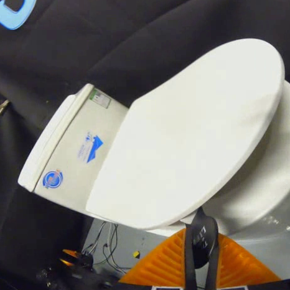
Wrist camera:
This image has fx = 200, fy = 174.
> Let me know the depth of the tank at pixel (72,147). Report lengths in mm.
496
> point (150,29) vs point (37,224), which is further away
point (37,224)
> Roughly how far is the tank at pixel (72,147) from point (71,163) in the actual scene (mm)?
44
> In this picture, how far from the camera is point (54,205) (mm)?
1256
> What's the camera's distance to point (71,163) (mm)?
487
> distance from camera to point (36,102) (mm)?
1142
> is point (26,153) closer than 890 mm to the camera
Reply YES or NO.
NO
> Would point (87,128) be more than 880 mm from the camera in this shot? Reply YES or NO.
NO
